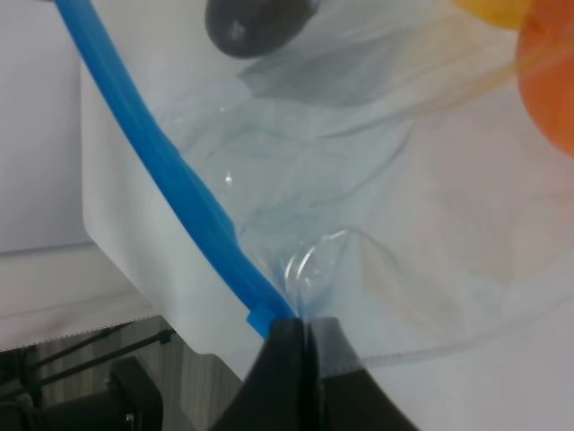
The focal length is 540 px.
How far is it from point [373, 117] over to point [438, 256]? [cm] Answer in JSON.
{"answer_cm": 9.4}
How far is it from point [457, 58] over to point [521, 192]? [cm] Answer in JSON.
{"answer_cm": 7.9}
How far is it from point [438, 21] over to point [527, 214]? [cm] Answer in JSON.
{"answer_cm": 11.4}
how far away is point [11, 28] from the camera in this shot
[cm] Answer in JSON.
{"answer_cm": 73.6}
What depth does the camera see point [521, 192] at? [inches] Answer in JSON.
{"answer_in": 10.4}
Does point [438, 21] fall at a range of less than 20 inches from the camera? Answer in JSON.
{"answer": true}
